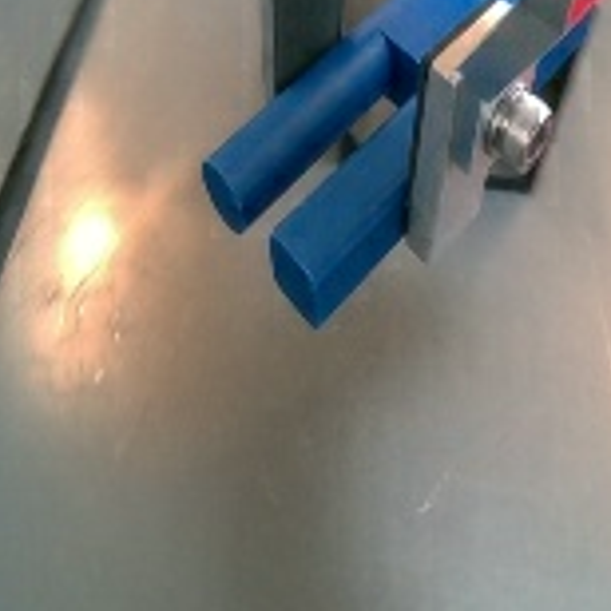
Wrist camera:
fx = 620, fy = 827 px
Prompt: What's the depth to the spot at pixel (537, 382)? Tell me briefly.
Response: 236mm.

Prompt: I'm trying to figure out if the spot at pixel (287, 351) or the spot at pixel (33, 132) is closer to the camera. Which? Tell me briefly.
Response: The spot at pixel (287, 351), it seems.

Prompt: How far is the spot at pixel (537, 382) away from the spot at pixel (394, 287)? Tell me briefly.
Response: About 62mm.

